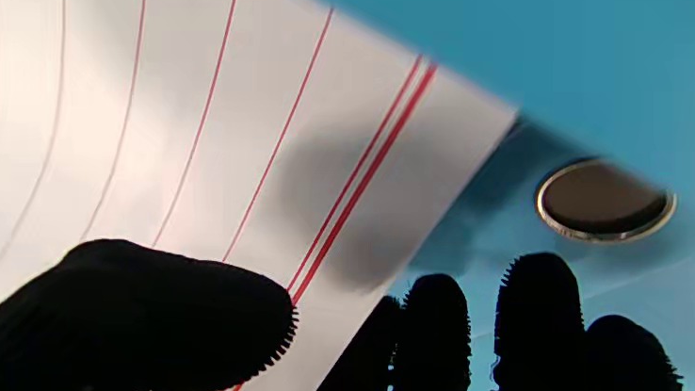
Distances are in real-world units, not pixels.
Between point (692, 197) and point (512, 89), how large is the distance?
0.153ft

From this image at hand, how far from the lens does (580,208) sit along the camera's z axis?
0.119 metres

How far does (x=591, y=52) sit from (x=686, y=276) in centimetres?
7.2

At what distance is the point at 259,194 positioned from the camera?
0.144 m

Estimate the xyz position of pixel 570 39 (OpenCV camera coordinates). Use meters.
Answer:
(0.038, -0.026, 0.089)

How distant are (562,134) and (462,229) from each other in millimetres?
39

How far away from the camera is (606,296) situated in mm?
141

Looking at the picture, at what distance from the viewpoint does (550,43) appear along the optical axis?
0.091 metres

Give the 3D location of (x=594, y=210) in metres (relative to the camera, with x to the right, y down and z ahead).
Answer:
(0.057, 0.004, 0.118)

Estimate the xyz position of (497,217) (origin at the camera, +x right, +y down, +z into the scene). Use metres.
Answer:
(0.038, 0.006, 0.128)

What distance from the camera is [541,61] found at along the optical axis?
0.308ft

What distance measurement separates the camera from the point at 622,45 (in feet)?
0.286

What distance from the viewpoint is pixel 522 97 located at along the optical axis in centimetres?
10.0

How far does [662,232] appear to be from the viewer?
11.7cm

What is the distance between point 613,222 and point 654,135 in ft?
0.091

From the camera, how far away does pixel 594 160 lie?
10.7 cm

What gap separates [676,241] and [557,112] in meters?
0.048
